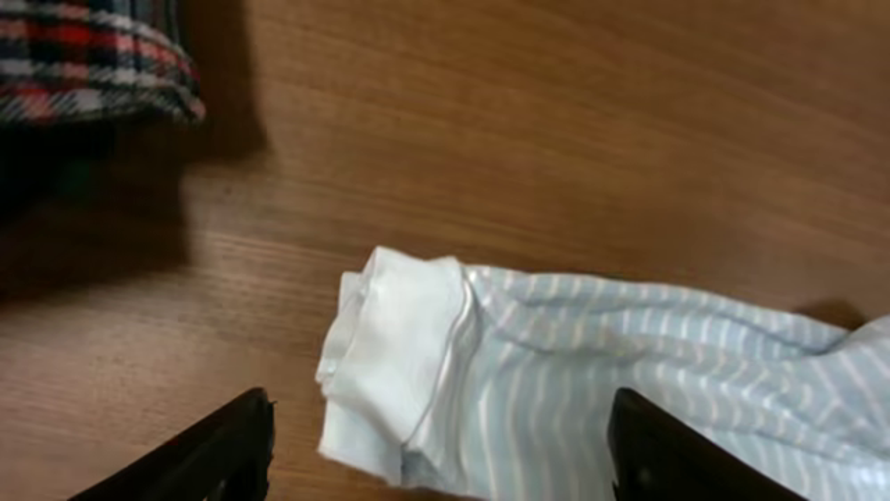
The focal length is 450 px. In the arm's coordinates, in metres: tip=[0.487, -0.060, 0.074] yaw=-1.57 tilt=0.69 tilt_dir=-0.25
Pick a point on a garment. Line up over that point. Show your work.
Garment: at (480, 355)
Spot straight below the gripper: (408, 388)
Offset right in the image ≈ 0.032 m
Offset up in the image ≈ 0.010 m
Image right, in the arm's axes = (cos(yaw), sin(yaw)) = (cos(-1.57), sin(-1.57)) = (0.001, -1.000)
Image up, in the arm's axes = (-sin(yaw), cos(yaw)) = (1.000, 0.001)
Move = offset right × image right + offset up × image up = 0.032 × (0.001, -1.000) + 0.010 × (1.000, 0.001) = (0.010, -0.032) m
Target = tip + move = (0.487, -0.060) + (0.010, -0.032) = (0.497, -0.092) m
Distance to move = √(0.010² + (-0.032)²) = 0.034 m
Lined up before the move (within 0.02 m)? 0.034 ≥ 0.02, so no
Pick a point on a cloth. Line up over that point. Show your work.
Cloth: at (93, 57)
Spot straight below the gripper: (408, 388)
Offset right in the image ≈ -0.092 m
Offset up in the image ≈ 0.088 m
Image right, in the arm's axes = (cos(yaw), sin(yaw)) = (cos(-1.57), sin(-1.57)) = (0.001, -1.000)
Image up, in the arm's axes = (-sin(yaw), cos(yaw)) = (1.000, 0.001)
Move = offset right × image right + offset up × image up = -0.092 × (0.001, -1.000) + 0.088 × (1.000, 0.001) = (0.088, 0.092) m
Target = tip + move = (0.487, -0.060) + (0.088, 0.092) = (0.575, 0.032) m
Distance to move = √(0.088² + 0.092²) = 0.127 m
Lined up before the move (within 0.02 m)? 0.127 ≥ 0.02, so no
